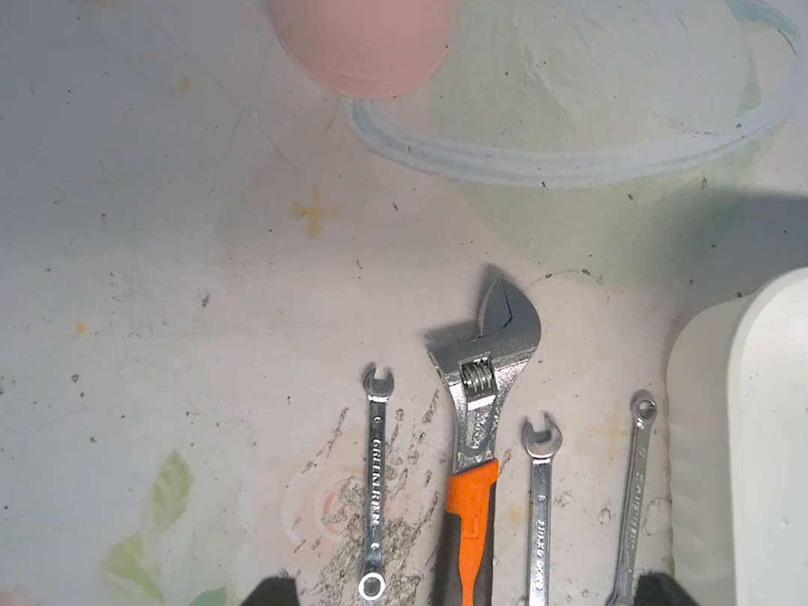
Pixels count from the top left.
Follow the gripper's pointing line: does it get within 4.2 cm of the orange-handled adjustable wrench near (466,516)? no
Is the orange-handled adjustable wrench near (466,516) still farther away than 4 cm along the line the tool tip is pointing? yes
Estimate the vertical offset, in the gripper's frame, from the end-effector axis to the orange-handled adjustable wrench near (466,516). down 10.4 cm
